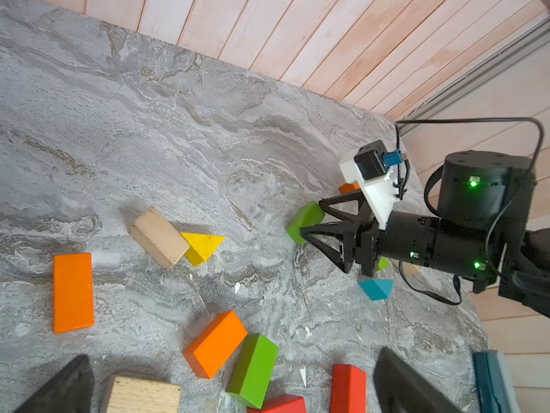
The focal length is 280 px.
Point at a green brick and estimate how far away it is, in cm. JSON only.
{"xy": [253, 370], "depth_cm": 29.0}
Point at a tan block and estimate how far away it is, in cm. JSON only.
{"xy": [151, 231], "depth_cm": 29.2}
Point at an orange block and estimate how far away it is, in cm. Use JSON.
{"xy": [211, 349], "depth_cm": 27.7}
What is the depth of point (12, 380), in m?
0.221
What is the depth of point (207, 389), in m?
0.289
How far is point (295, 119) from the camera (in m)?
0.546
